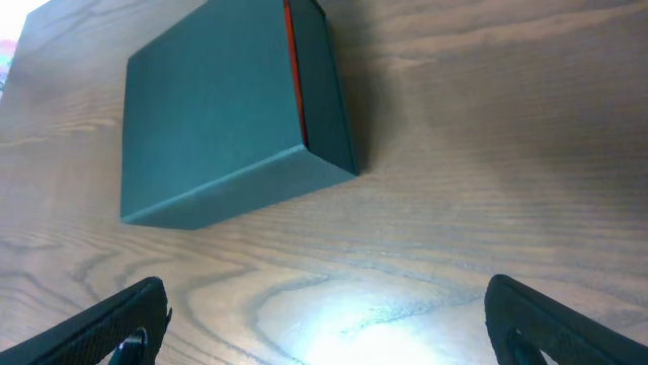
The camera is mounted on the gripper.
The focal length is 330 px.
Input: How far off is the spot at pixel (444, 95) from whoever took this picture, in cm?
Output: That's 25.8 centimetres.
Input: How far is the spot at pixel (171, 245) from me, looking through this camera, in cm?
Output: Estimated at 37.2 centimetres.
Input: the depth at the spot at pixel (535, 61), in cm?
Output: The depth is 23.2 centimetres.
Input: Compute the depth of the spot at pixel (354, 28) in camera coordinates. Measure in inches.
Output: 12.4 inches, roughly.
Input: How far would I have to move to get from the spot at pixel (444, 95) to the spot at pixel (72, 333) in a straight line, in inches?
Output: About 10.3 inches.
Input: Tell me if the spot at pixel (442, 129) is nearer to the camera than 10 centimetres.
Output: No
